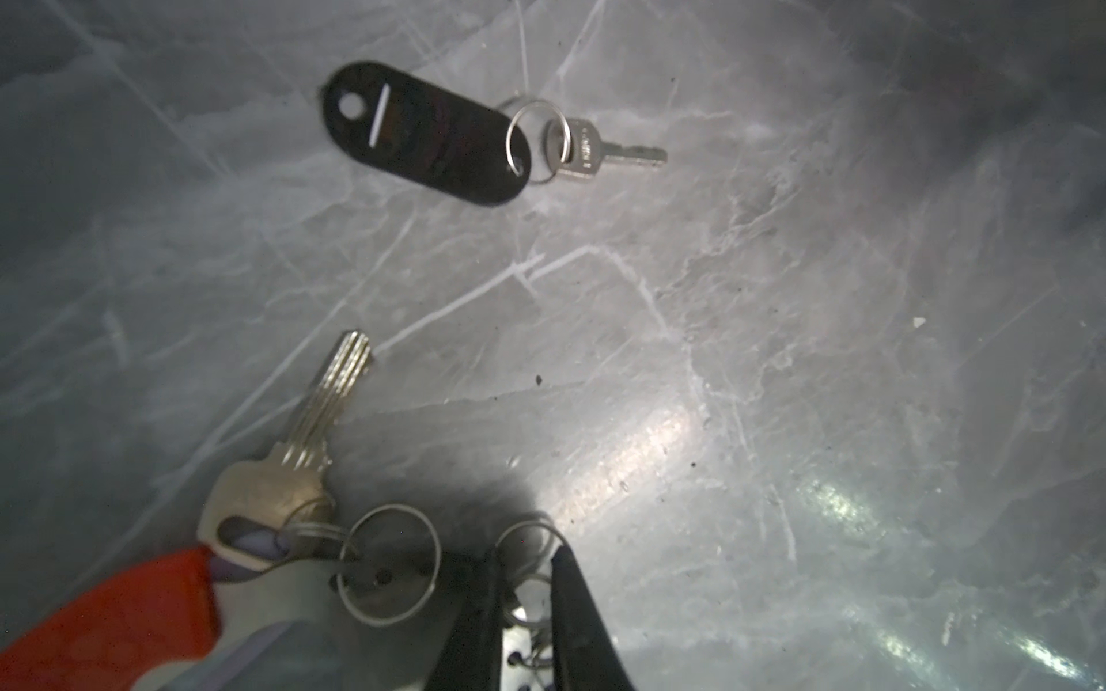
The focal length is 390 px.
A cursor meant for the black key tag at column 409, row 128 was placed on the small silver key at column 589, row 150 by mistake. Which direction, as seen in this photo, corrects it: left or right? left
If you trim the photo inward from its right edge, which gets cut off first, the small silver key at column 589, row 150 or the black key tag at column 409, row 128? the small silver key
